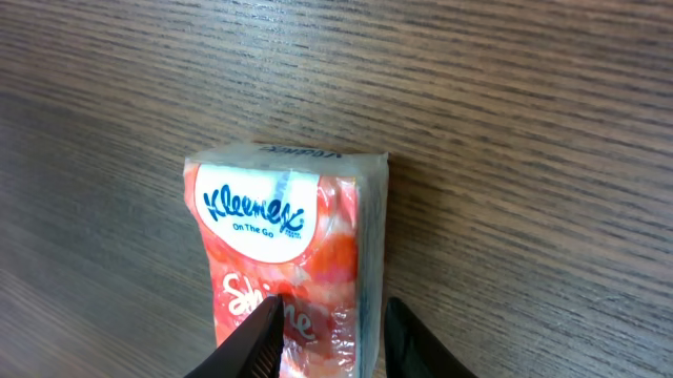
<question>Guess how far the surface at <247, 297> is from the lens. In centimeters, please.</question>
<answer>It's roughly 9.7cm from the lens.</answer>
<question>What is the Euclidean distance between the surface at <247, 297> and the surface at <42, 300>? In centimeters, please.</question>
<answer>They're about 19.5cm apart.</answer>
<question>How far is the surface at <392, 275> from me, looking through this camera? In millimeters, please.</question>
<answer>Roughly 111mm.</answer>
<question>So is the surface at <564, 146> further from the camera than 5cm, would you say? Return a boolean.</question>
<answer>true</answer>
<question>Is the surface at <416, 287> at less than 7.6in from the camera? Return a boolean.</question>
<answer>true</answer>
